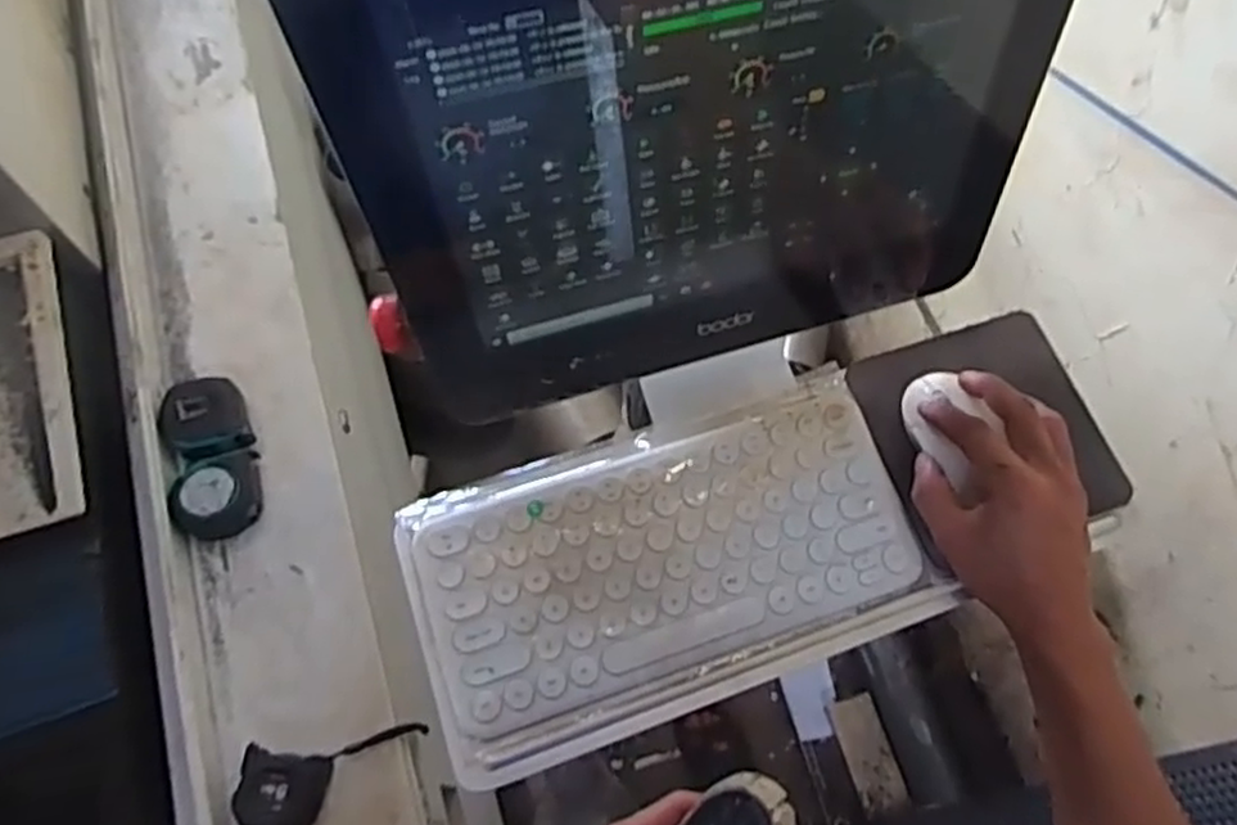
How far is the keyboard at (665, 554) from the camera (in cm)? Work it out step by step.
Endpoints: (423, 654), (888, 474)
Real size ≈ 29.7 cm
Apparent size = √((888 − 423)² + (654 − 474)²) = 499 px
Focal length ≈ 900 px
Distance = focal length × real size / apparent size = 900 × 29.7 / 499 = 53.6 cm
